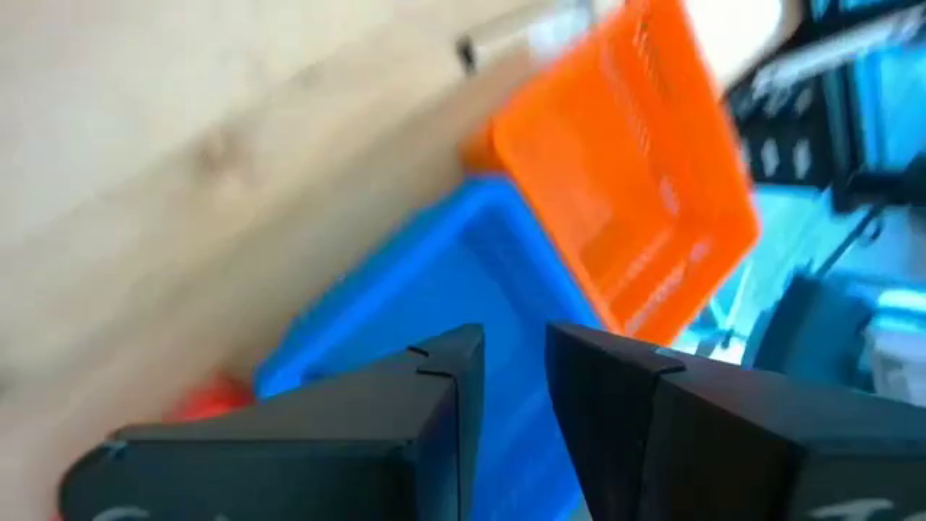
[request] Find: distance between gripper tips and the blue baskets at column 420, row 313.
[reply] About 141mm from the blue baskets at column 420, row 313.
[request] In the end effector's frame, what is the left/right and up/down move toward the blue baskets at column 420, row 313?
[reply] You'd move 35mm left and 53mm down.
